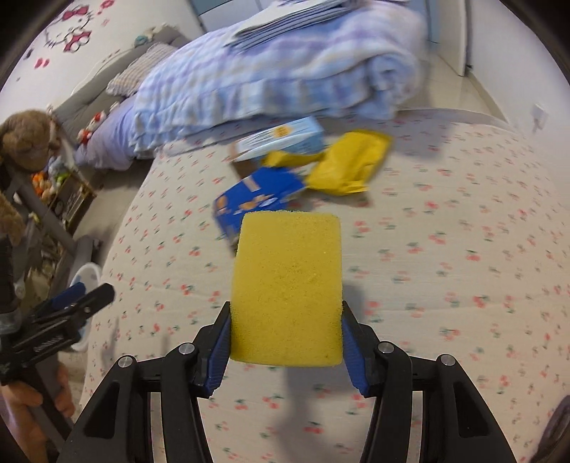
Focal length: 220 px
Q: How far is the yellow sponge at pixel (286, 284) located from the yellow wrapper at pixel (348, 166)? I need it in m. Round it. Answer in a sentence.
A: Measured point to point, the yellow sponge at pixel (286, 284) and the yellow wrapper at pixel (348, 166) are 0.17 m apart.
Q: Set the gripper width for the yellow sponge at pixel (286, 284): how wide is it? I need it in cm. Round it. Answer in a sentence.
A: To fit around the yellow sponge at pixel (286, 284), the fingers should spread 6 cm.
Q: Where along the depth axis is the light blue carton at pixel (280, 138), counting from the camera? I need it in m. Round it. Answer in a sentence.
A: In this image, the depth of the light blue carton at pixel (280, 138) is roughly 0.24 m.
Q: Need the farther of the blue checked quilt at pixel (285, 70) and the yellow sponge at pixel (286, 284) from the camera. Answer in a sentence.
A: When the blue checked quilt at pixel (285, 70) and the yellow sponge at pixel (286, 284) are compared by camera distance, the farther is the blue checked quilt.
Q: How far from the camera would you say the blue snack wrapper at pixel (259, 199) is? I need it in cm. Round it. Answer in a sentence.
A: The camera is separated from the blue snack wrapper at pixel (259, 199) by 22 cm.
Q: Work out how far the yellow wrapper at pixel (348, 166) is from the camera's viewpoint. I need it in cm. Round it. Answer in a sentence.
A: Along the camera's viewing axis, the yellow wrapper at pixel (348, 166) is 22 cm out.
